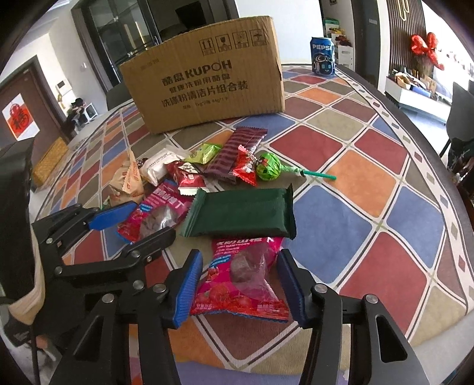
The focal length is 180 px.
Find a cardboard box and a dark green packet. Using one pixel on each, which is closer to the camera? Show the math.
Cardboard box: at (218, 71), depth ~ 19.0 cm
Dark green packet: at (255, 213), depth ~ 14.2 cm
Comparison: 14.2 < 19.0
Closer to the camera: dark green packet
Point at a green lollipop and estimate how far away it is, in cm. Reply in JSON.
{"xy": [269, 169], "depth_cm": 15.6}
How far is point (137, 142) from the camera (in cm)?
30.6
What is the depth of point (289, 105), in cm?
26.1
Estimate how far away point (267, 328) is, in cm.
9.4
